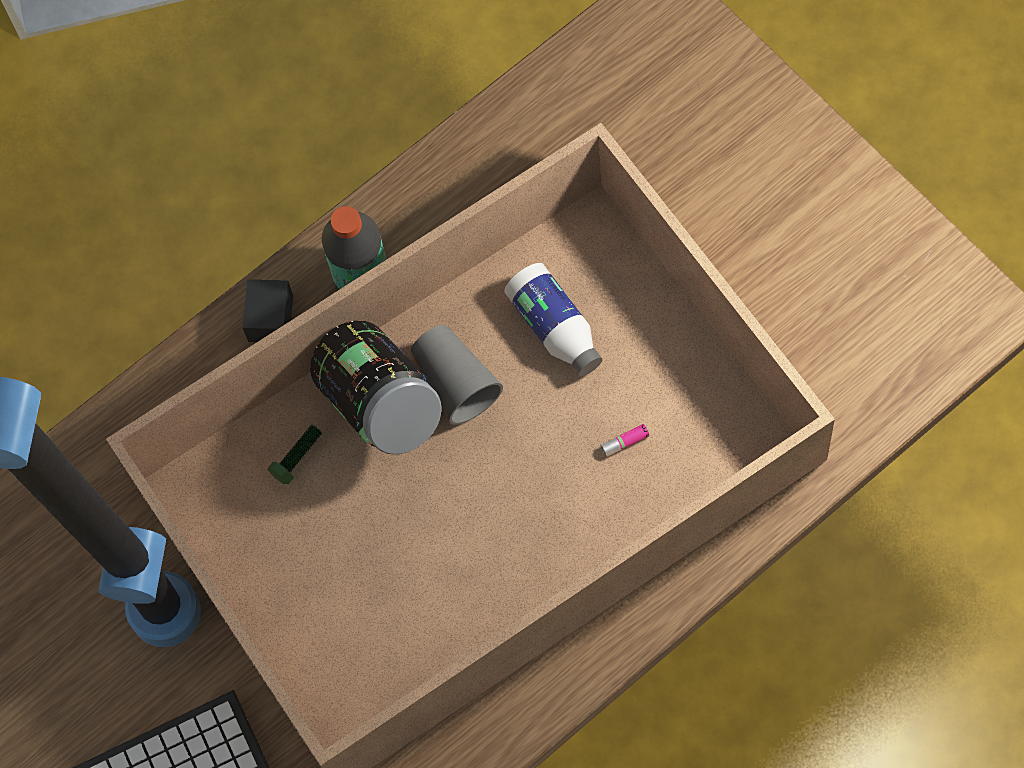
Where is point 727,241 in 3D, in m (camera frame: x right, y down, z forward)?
(0.229, -0.151, 2.599)

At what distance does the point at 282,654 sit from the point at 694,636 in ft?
3.42

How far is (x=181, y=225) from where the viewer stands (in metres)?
3.65

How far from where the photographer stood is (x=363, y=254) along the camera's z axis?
2.50m

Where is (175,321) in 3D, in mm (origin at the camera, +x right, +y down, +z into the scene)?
(-495, -92, 3600)

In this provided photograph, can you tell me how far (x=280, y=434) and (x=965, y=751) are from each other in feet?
4.02

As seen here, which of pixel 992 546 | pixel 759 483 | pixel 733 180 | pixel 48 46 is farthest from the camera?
pixel 48 46

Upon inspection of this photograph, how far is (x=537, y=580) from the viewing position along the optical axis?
2.47 meters

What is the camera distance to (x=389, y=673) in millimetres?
2448

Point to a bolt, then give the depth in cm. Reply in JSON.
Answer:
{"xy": [294, 456], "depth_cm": 251.7}

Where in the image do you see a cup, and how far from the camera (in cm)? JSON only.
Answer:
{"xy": [455, 374], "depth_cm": 249.2}

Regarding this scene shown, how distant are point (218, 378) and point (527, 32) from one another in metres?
1.43

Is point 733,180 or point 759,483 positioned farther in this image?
point 733,180

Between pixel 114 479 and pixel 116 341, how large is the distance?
3.531 feet

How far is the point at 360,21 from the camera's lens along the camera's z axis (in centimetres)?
376.3

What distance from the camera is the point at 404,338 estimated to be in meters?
2.58

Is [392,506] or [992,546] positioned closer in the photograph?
[392,506]

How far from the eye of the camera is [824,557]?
11.196 ft

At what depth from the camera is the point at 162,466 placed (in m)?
2.54
